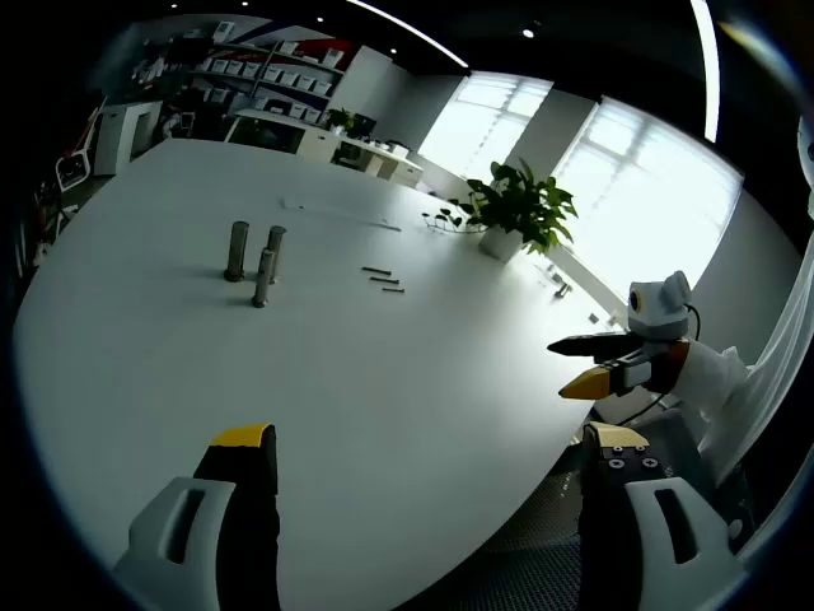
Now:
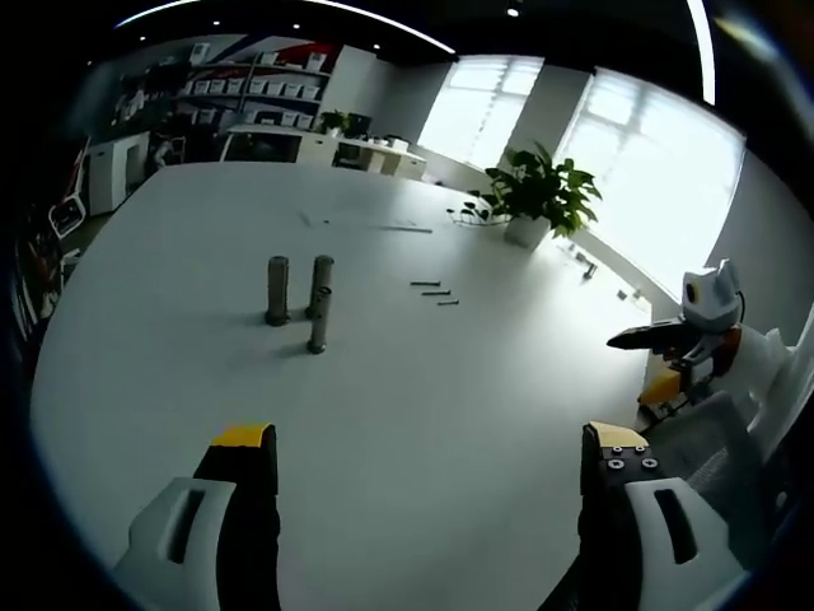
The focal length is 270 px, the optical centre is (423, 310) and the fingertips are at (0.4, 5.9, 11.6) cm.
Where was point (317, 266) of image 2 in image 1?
[271, 235]
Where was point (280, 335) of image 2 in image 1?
[232, 288]
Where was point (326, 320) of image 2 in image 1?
[267, 276]
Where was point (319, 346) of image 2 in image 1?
[261, 302]
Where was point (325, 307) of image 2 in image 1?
[267, 265]
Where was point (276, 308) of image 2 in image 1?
[234, 267]
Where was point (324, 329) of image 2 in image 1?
[266, 285]
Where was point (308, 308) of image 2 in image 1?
[259, 269]
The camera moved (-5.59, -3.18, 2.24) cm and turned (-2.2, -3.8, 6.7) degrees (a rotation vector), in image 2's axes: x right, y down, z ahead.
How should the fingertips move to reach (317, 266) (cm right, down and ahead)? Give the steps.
Match in image 1: (271, 235)
Lens distortion: too large to triangulate
Depth ≈ 23.1 cm
Right of the camera ≈ -9.7 cm
Down from the camera ≈ -4.0 cm
From the fingertips = (right, down, depth) - fingertips = (-9.7, -4.0, 23.1) - (0.4, 5.9, 11.6) = (-10.1, -9.9, 11.5) cm
Between the fingers? no
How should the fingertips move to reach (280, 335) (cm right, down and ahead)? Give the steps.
Match in image 1: (232, 288)
Lens distortion: large, but it mostly cancels out here
Corrected for the turn = (232, 288) rotated by (2.2, 3.8, -6.7) degrees = (256, 299)
Disparity in y = 299 - 335 = -36 px
Pixels from centre = 299 - 310 = -11 px
Depth = (focal length × move down - pixels from centre × move ahead) / disparity = (270 × (-3.18) - (-11) × 2.24) / (-36) = (-858.6 - (-24.64)) / (-36) = -833.96 / (-36) = 23.2 cm
Right of the camera ≈ -13.8 cm
Down from the camera ≈ 2.4 cm
From the fingertips = (right, down, depth) - fingertips = (-13.8, 2.4, 23.2) - (0.4, 5.9, 11.6) = (-14.2, -3.5, 11.6) cm
Between the fingers? no
